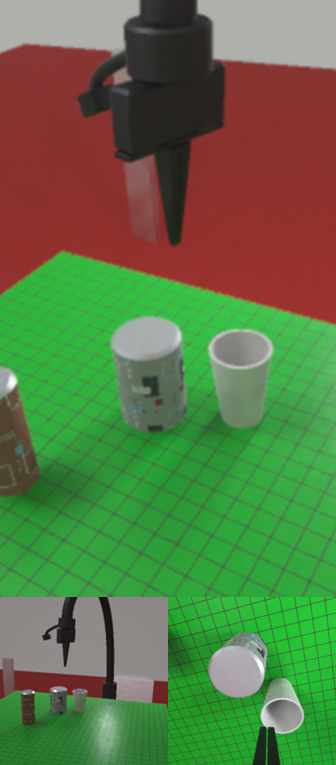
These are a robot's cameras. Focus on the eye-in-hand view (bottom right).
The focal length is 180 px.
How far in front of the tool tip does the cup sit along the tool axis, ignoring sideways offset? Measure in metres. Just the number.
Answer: 0.160
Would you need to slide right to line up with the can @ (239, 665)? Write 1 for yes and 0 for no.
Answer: 0
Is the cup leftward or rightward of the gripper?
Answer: right
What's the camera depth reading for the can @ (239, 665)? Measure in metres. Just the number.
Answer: 0.220
